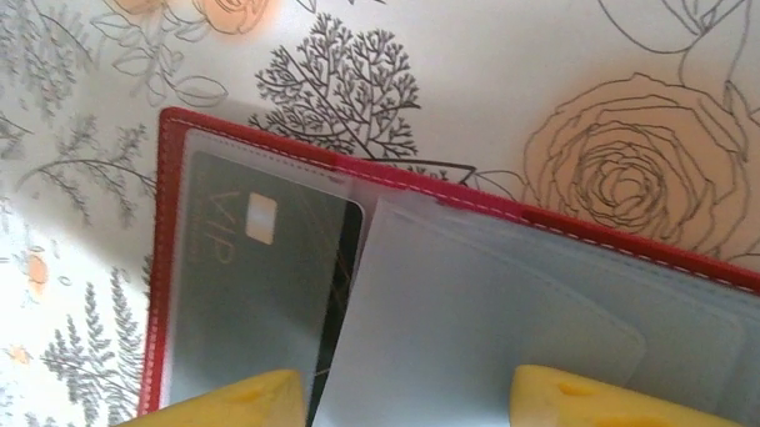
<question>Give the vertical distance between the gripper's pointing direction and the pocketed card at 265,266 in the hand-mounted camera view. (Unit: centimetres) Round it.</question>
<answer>1 up</answer>
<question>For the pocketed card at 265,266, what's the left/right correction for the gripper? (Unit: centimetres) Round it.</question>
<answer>3 to the left</answer>
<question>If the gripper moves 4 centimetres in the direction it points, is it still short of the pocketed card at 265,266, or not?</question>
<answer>no</answer>
